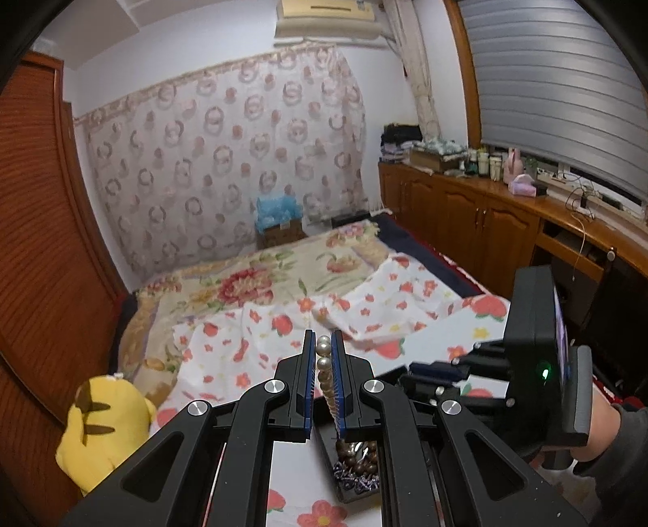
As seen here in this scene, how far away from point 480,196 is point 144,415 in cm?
177.0

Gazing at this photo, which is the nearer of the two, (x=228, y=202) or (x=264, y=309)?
(x=264, y=309)

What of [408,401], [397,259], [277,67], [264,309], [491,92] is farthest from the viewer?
[277,67]

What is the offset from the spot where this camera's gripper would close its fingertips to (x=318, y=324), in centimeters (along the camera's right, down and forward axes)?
(-1.6, 12.2, 65.9)

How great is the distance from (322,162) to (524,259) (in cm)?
163.8

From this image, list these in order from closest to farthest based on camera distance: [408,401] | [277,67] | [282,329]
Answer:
[408,401] → [282,329] → [277,67]

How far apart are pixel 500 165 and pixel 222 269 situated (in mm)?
1825

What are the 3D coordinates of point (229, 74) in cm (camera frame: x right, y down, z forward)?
(-70.8, -151.0, 131.6)

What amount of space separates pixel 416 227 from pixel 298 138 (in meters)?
1.193

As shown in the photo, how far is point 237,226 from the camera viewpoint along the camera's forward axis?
193.5cm

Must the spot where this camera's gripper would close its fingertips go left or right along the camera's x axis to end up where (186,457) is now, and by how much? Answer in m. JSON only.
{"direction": "left", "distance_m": 0.035}

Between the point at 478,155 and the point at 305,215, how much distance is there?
58.53 inches

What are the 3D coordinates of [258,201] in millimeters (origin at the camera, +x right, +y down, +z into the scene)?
(-528, -606, 1915)

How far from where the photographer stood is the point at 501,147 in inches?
50.21

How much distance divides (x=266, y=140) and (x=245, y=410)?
2007mm

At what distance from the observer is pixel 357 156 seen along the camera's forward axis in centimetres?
194.9

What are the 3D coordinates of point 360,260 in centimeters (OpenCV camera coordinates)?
(17.0, -7.2, 115.0)

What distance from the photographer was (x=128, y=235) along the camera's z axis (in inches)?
62.12

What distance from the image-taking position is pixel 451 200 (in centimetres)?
142.7

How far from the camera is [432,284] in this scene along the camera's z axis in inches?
35.04

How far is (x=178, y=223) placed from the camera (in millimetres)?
1727

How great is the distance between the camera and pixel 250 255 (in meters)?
1.325

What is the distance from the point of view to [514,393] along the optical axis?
0.096 m

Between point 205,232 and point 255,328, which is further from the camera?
point 205,232

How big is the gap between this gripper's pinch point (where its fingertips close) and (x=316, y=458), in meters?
0.219

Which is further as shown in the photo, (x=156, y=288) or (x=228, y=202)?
(x=228, y=202)

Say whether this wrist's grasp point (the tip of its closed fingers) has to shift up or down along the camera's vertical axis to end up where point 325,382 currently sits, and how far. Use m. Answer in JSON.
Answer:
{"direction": "down", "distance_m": 0.019}
